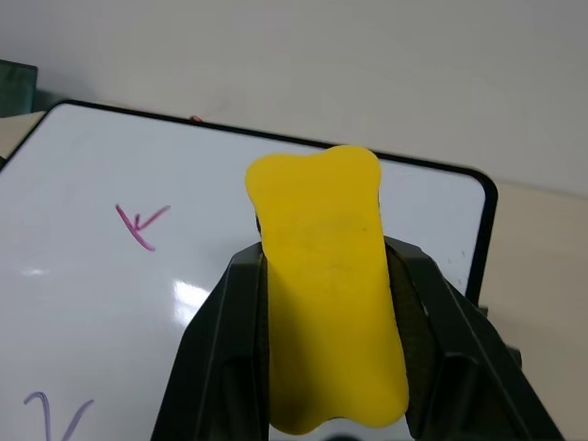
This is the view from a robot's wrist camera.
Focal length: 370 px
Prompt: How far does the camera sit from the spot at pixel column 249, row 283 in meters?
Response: 0.078 m.

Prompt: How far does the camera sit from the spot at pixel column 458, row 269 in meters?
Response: 0.152 m.

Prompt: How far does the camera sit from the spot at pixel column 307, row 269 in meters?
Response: 0.087 m.

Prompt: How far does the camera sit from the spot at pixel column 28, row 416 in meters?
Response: 0.154 m.

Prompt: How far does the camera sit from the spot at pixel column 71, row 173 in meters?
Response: 0.218 m.

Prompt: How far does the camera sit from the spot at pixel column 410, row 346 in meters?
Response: 0.075 m.

